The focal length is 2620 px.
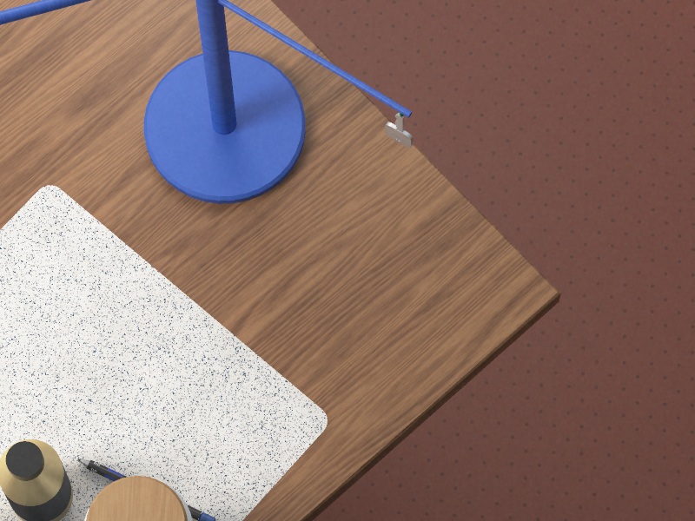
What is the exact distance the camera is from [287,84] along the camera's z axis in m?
2.35

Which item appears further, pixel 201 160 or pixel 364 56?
pixel 364 56

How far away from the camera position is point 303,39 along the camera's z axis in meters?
2.38

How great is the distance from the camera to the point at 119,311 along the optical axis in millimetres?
2296

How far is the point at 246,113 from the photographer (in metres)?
2.34

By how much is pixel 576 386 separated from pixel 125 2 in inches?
33.68

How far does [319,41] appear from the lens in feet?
10.29

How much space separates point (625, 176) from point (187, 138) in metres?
0.88

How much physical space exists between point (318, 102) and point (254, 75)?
63 mm

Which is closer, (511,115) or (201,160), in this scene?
(201,160)

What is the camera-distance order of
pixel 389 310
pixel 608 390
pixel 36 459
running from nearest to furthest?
pixel 36 459 → pixel 389 310 → pixel 608 390

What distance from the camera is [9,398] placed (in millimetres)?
2271

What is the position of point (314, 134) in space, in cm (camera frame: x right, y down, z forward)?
(-3.0, -11.3, 235.0)

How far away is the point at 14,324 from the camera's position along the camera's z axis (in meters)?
2.29

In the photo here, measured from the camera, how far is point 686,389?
9.840 feet

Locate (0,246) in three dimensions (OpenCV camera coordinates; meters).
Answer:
(-0.306, -0.013, 2.315)

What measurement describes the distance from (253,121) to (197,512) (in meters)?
0.36
